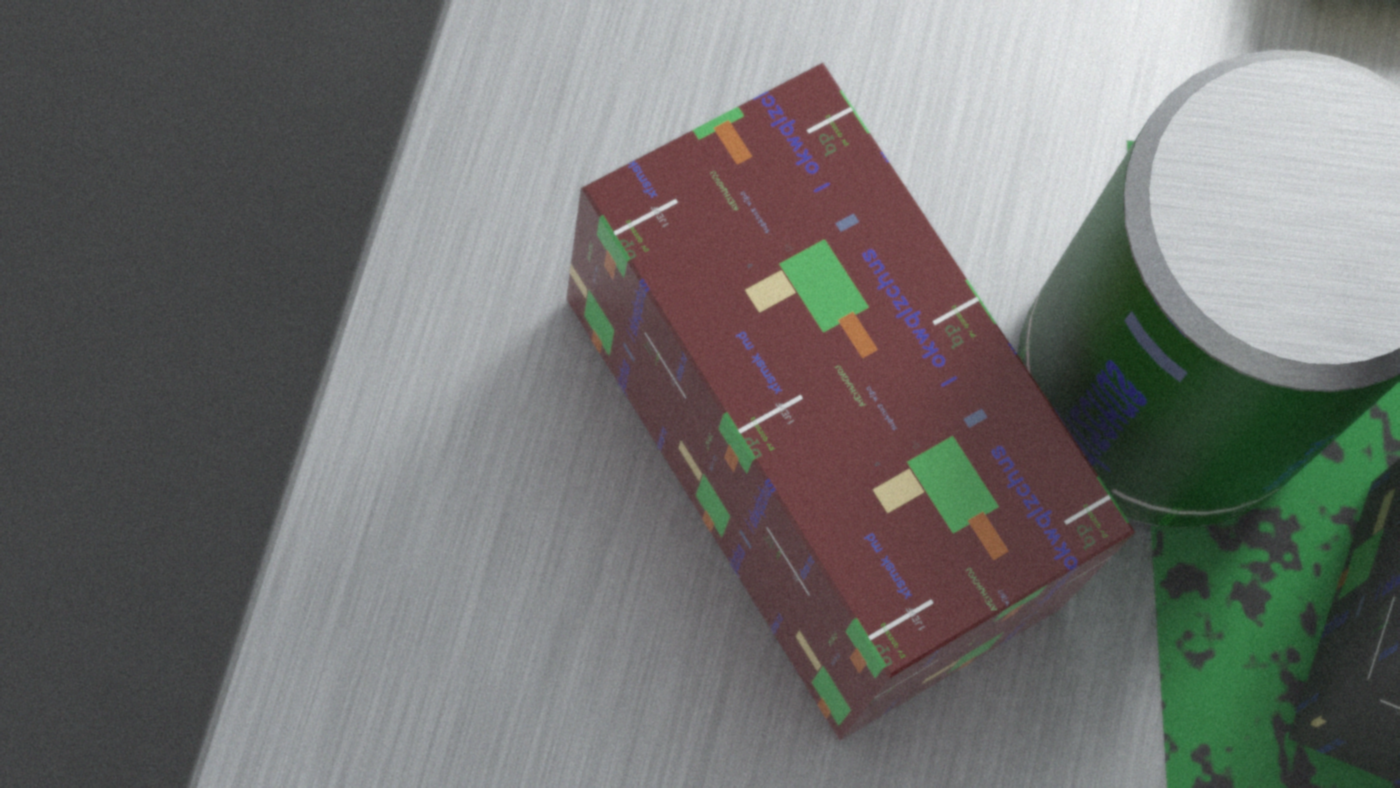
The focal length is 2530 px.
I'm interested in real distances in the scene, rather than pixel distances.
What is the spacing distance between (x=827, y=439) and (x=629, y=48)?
0.475 feet

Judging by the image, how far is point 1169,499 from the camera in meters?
0.573

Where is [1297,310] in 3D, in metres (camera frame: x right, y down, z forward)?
(0.118, -0.016, 0.498)

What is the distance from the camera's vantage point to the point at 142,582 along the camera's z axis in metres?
1.354

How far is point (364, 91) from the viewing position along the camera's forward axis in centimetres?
145.7

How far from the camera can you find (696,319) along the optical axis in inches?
20.84

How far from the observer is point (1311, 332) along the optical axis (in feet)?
1.629

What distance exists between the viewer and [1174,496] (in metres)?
0.571

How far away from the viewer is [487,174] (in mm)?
610

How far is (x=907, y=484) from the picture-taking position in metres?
0.522

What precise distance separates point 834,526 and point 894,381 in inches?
1.36

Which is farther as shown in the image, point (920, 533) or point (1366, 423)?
point (1366, 423)

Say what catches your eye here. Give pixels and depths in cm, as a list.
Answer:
- box (835,398): 52.7 cm

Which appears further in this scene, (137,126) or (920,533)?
(137,126)

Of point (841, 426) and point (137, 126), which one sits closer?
point (841, 426)

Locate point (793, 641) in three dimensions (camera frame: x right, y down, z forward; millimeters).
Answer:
(21, 55, 566)

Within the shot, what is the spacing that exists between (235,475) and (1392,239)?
96.0 cm

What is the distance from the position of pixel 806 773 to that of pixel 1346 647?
0.124m
